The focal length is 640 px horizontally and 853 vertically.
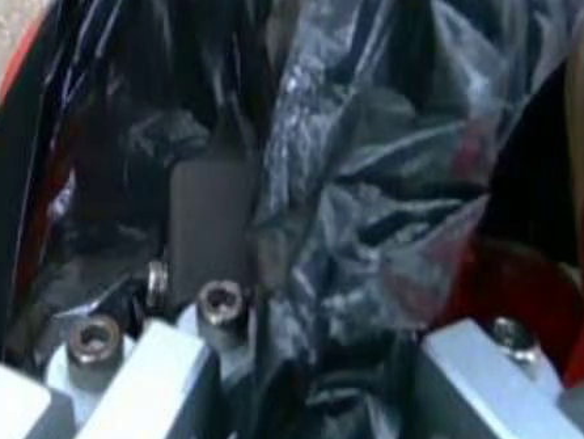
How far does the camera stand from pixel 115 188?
126 mm

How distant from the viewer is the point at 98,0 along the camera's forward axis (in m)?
0.14

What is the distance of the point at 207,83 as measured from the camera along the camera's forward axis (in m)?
0.12

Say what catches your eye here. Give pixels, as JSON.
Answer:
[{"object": "black bag", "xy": [352, 70]}]

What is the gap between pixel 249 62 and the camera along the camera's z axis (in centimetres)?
11.4

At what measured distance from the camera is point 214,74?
121 millimetres

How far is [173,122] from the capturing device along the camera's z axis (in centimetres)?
12.4

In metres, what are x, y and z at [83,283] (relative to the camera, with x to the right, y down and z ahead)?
(-0.040, 0.009, 0.119)

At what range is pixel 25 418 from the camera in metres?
0.08

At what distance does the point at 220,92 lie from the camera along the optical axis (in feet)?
0.39

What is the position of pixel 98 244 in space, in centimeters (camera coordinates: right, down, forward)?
(-3.9, 0.4, 12.4)
